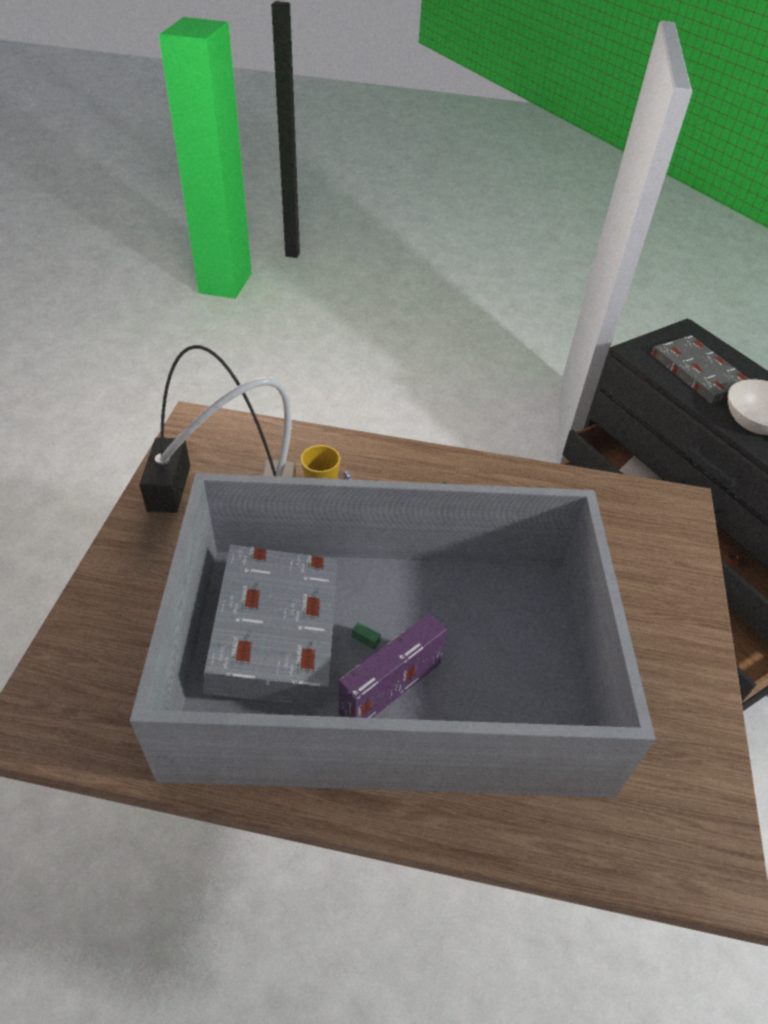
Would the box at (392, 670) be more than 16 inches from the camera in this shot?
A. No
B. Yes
B
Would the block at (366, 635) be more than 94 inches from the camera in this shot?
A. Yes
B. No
B
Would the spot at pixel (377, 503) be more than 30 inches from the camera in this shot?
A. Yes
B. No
A
